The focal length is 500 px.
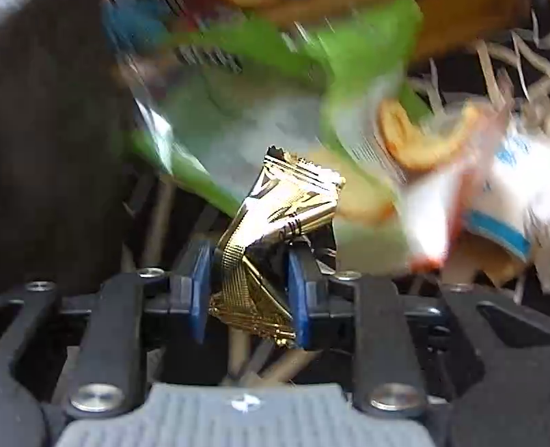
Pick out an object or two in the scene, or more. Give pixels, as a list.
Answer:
- gold foil wrapper [277,226]

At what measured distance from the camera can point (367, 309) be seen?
0.09 metres

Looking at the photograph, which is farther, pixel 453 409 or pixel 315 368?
pixel 315 368

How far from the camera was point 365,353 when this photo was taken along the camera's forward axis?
2.83 inches

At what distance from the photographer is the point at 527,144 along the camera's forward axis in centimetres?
33.2

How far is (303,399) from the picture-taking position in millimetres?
65

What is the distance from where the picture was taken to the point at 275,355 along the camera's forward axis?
0.983 ft

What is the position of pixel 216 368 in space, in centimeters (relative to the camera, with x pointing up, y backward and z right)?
(-8.9, -30.1, -3.4)

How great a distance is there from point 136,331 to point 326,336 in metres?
0.04

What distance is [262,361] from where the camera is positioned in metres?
0.30

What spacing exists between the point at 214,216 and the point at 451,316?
298 mm

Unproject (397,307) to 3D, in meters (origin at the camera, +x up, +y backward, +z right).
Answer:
(-0.015, -0.085, 0.021)

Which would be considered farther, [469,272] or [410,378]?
[469,272]

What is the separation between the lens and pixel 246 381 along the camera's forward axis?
0.956 feet

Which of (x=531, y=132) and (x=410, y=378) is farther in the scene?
(x=531, y=132)

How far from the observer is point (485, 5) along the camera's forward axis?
0.43 metres

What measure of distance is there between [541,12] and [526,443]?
488mm

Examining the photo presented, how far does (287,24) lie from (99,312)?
13.67 inches
